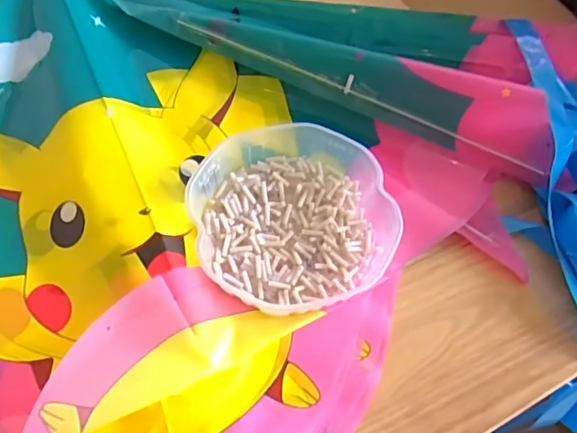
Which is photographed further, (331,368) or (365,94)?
(365,94)

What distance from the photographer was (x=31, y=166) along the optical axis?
448mm

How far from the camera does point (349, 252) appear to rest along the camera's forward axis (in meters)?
0.41

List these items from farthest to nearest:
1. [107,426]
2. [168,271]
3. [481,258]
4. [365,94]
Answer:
[365,94] → [481,258] → [168,271] → [107,426]

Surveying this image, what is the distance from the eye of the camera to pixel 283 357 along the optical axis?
38.1cm

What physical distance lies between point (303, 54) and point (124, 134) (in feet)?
0.58

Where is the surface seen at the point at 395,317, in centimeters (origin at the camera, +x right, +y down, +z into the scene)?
(8.3, 7.8, 40.4)

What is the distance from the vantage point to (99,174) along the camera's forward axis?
0.42 metres

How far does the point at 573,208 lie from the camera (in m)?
0.43

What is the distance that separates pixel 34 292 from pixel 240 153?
7.64 inches

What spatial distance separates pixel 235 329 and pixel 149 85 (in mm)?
249

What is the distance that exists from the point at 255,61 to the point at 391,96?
13.2cm

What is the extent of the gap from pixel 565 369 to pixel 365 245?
175 millimetres

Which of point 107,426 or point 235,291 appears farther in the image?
point 235,291

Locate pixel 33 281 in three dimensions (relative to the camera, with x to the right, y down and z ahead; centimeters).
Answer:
(-19.6, 5.0, 40.5)

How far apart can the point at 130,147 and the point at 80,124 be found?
1.88 inches

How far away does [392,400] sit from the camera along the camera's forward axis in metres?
0.37

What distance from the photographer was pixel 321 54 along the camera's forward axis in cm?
47.9

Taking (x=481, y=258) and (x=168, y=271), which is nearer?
(x=168, y=271)

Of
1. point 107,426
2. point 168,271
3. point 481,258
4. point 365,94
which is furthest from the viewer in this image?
point 365,94

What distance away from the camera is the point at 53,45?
0.48m

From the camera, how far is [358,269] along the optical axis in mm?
412

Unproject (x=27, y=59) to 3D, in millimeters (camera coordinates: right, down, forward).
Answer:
(-241, -145, 485)
